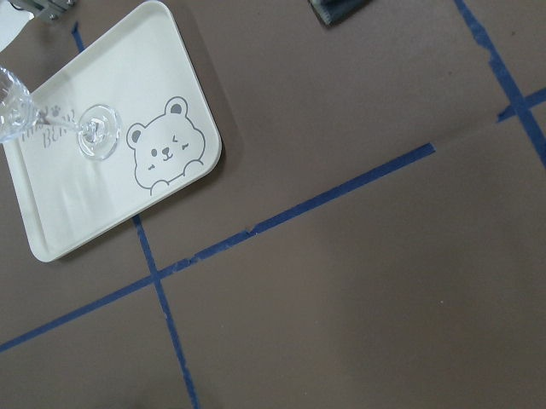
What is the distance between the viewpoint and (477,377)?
1.066ft

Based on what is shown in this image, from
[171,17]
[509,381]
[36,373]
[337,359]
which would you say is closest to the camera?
[509,381]

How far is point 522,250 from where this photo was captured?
31.7 centimetres

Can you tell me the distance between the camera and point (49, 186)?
20.62 inches

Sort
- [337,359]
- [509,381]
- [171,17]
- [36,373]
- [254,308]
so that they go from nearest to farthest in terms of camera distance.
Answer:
1. [509,381]
2. [337,359]
3. [254,308]
4. [171,17]
5. [36,373]

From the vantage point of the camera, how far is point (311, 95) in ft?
1.283

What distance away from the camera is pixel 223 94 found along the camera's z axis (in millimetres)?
430

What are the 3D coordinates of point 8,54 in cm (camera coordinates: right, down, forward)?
(-38.7, -21.7, 57.0)

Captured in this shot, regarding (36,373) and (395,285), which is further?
(36,373)

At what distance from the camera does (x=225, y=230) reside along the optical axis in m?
0.422

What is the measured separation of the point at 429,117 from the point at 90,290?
1.421ft

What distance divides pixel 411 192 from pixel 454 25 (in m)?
0.151

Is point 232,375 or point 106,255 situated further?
point 106,255

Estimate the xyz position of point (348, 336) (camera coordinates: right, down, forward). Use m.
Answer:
(0.069, 0.125, 0.367)

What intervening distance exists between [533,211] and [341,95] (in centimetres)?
19.2

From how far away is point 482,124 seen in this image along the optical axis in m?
0.332

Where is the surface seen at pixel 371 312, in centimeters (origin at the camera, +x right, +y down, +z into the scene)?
(8.9, 10.0, 36.0)

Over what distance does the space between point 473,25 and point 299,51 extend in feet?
0.518

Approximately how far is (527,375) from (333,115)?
0.273 m

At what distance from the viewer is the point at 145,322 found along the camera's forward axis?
45.7 cm

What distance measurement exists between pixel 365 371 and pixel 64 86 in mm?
501

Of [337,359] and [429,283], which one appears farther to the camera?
[337,359]

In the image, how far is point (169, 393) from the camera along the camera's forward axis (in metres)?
0.439
